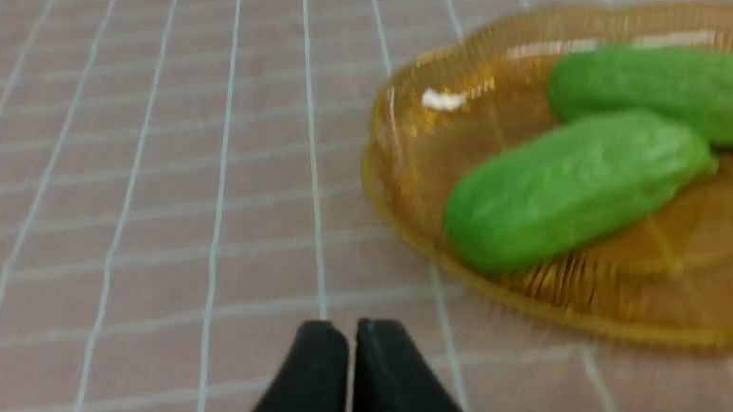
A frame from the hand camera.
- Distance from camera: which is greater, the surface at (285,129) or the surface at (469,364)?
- The surface at (285,129)
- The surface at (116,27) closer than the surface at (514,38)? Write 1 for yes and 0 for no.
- 0
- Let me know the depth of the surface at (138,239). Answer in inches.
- About 15.8 in
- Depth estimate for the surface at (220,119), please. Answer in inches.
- About 19.0 in
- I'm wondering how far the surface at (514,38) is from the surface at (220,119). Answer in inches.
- About 6.6 in
